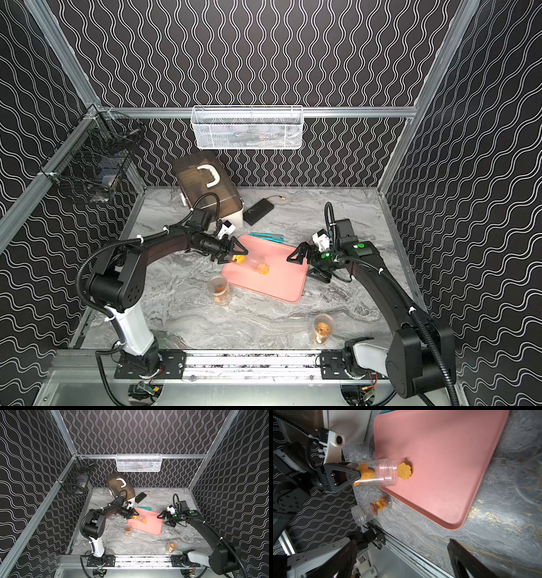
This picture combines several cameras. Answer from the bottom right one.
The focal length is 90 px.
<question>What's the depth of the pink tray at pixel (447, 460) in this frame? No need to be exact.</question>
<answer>18 cm</answer>
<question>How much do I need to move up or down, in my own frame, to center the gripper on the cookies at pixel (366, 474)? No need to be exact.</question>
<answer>2 cm up</answer>
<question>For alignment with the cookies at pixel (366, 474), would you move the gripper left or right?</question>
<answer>left</answer>
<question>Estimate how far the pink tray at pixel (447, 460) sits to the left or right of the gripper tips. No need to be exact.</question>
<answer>8 cm to the right</answer>
